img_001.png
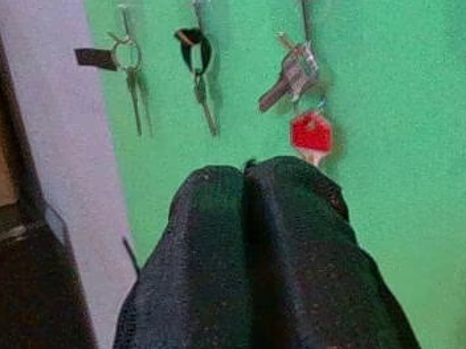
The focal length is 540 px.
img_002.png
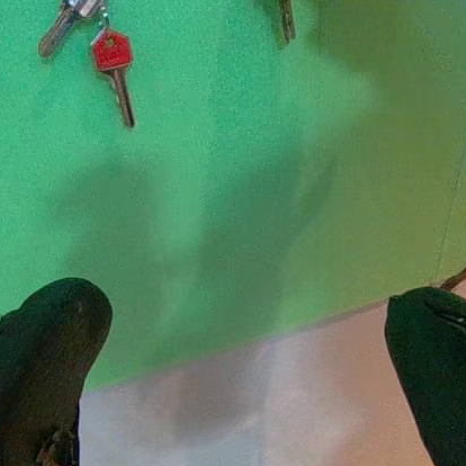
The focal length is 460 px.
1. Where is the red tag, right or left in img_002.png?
Left.
